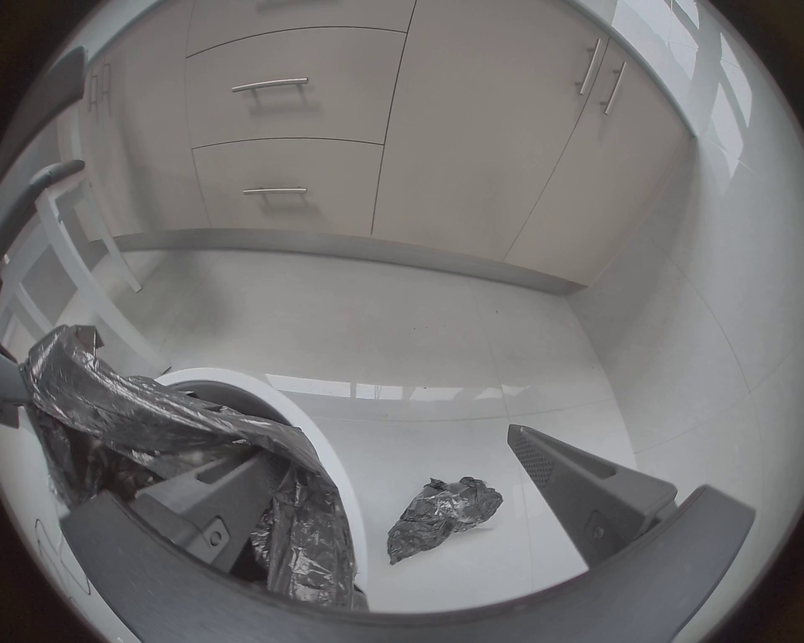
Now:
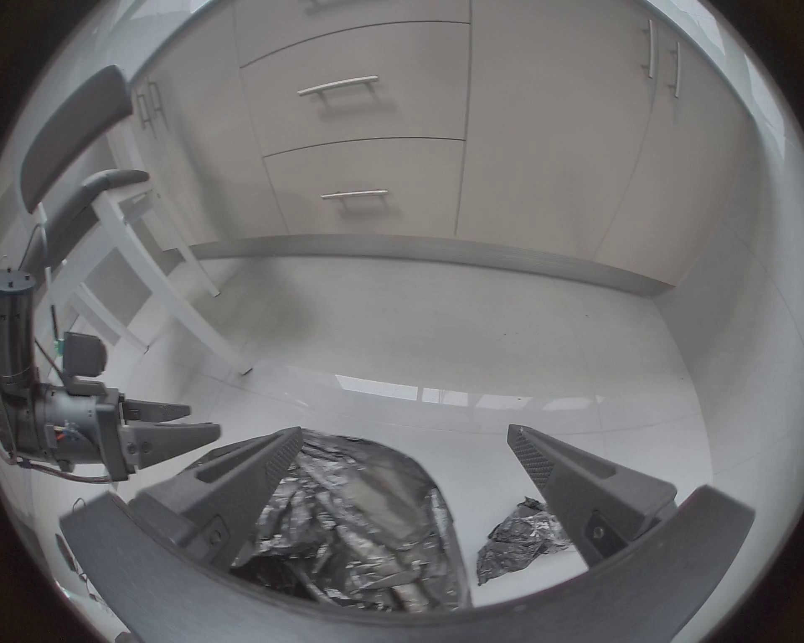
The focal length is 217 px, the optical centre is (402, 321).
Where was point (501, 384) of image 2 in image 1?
[409, 375]
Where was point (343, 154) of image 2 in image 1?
[267, 151]
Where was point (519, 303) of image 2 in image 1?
[432, 300]
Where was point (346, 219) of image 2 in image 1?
[267, 215]
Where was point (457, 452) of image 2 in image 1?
[368, 439]
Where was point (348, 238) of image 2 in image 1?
[270, 233]
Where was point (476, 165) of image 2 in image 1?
[393, 170]
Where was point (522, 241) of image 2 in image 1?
[436, 243]
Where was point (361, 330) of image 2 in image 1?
[277, 326]
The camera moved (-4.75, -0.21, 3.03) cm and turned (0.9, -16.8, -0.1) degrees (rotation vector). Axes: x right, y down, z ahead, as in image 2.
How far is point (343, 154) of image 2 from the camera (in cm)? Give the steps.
Match in image 1: (267, 151)
Lens distortion: too large to triangulate
Depth by eye ≈ 37.1 cm
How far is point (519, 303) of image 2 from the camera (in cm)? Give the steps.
Match in image 1: (432, 300)
Lens distortion: too large to triangulate
Depth by eye ≈ 50.6 cm
